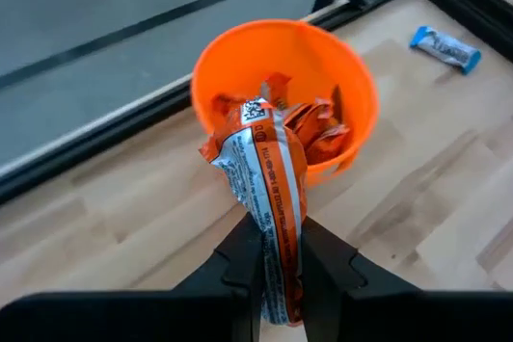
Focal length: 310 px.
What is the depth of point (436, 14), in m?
0.469
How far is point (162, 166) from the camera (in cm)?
33.0
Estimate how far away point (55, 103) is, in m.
1.374
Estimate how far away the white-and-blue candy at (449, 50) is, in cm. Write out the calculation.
Real span ≈ 8.7 cm
Edge pixels: (416, 34), (475, 64)
Span in pixels = √((475 - 416)² + (64 - 34)²) = 66 px
Distance = focal length × real span / span in pixels = 310 × 8.7 / 66 = 40.9 cm
